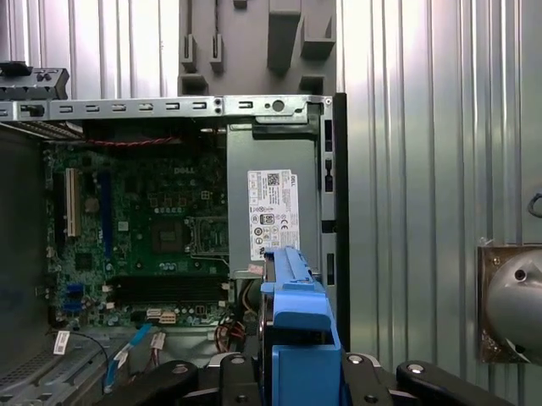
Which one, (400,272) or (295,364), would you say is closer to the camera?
(295,364)

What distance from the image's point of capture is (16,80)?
12.33 inches

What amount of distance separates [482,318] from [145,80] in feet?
1.816

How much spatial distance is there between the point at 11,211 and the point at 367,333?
46.2cm

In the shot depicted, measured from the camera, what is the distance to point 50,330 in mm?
429

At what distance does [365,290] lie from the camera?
45.1 centimetres

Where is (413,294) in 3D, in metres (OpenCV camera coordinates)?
(0.194, 0.119, 0.452)

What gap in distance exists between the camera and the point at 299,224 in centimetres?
29.0

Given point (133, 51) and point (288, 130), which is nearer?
point (288, 130)

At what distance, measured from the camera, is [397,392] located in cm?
10.2

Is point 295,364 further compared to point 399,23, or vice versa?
point 399,23

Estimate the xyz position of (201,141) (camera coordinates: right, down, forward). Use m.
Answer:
(-0.076, -0.071, 0.363)

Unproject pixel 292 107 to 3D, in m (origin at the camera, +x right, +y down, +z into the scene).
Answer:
(0.018, -0.082, 0.274)

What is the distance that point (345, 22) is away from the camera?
0.445m

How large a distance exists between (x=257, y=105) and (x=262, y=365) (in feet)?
0.695

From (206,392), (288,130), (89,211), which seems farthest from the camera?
(89,211)

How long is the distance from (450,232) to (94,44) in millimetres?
541

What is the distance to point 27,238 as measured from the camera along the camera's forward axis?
1.306 ft

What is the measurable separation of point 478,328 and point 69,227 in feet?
1.814

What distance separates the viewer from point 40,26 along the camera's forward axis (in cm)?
44.2

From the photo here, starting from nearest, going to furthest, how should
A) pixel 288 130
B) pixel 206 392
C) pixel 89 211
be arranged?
pixel 206 392 < pixel 288 130 < pixel 89 211

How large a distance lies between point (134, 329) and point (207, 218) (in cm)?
17.4

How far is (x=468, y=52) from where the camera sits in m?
0.445
